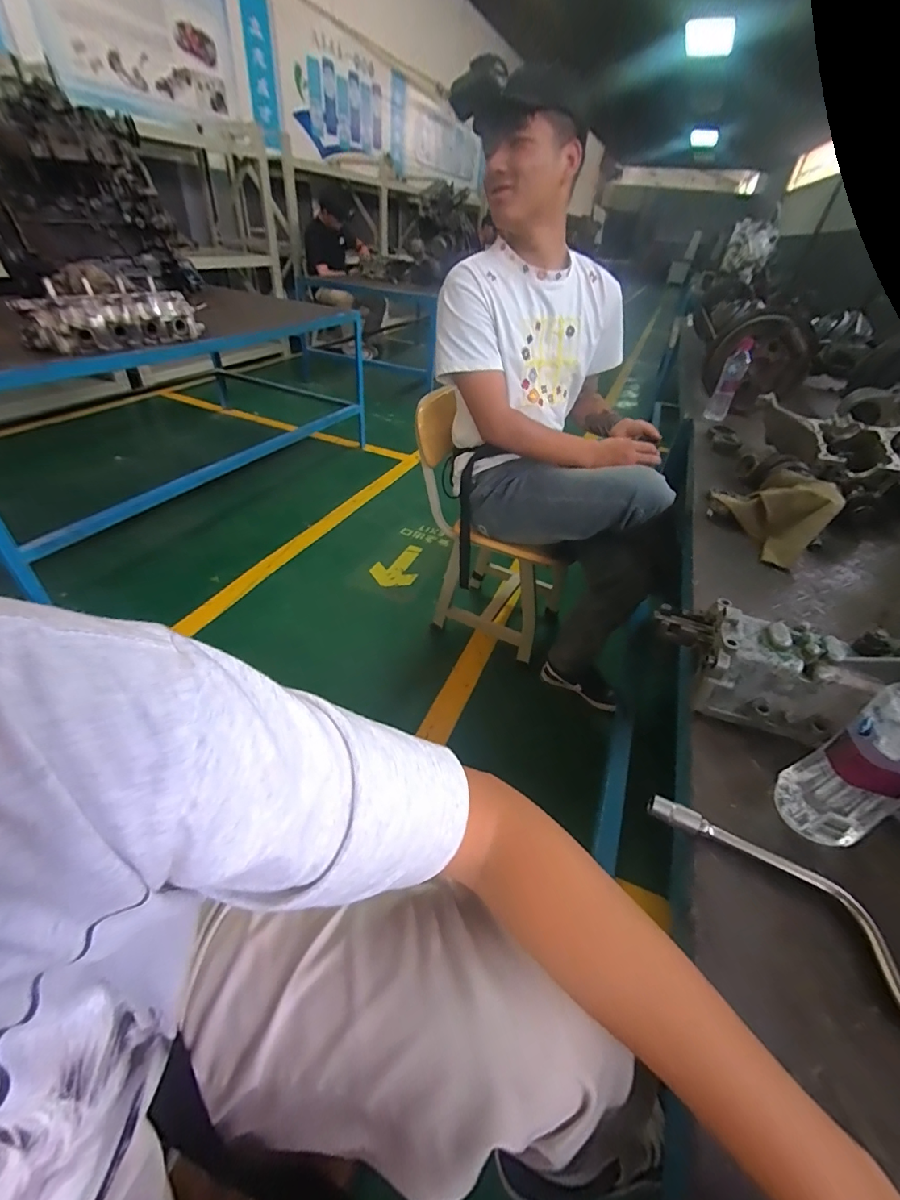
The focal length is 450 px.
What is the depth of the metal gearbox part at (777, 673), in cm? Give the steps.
Opposite edges: (660, 608), (899, 682)
Actual span: about 27.0 cm
Span in pixels = sqrt((899 - 660)^2 + (682 - 608)^2) = 250 px
Depth = focal length * actual span / span in pixels = 450 * 27.0 / 250 = 48.6 cm
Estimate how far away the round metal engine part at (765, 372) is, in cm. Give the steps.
Opposite edges: (703, 361), (812, 361)
Actual span: about 30.8 cm
Span in pixels = 812 - 703 = 109 px
Depth = focal length * actual span / span in pixels = 450 * 30.8 / 109 = 127.2 cm
